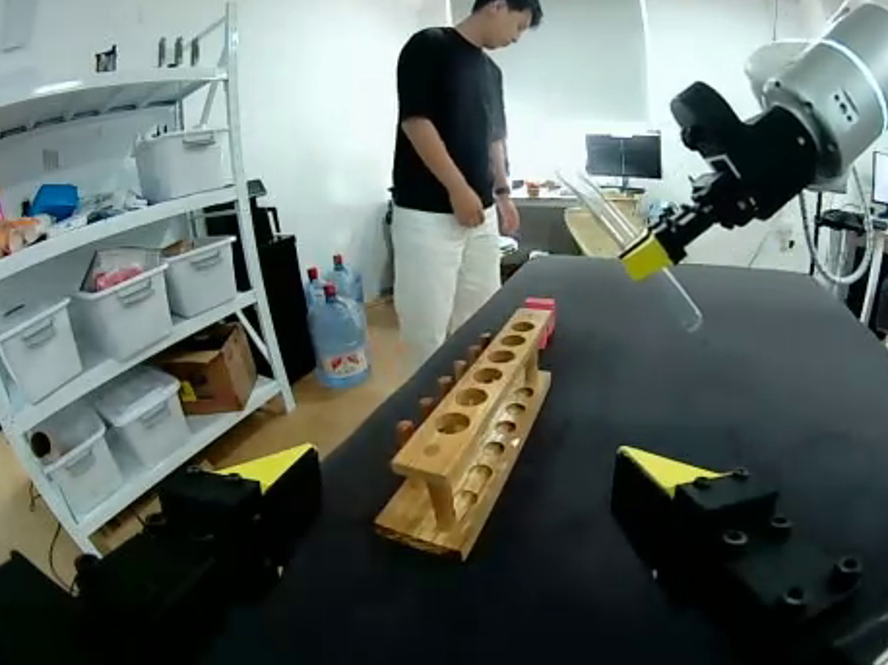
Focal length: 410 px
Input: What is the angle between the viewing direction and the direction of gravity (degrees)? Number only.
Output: 66
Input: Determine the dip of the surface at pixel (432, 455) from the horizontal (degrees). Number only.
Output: 2
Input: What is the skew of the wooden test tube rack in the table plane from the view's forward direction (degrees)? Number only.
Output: 29
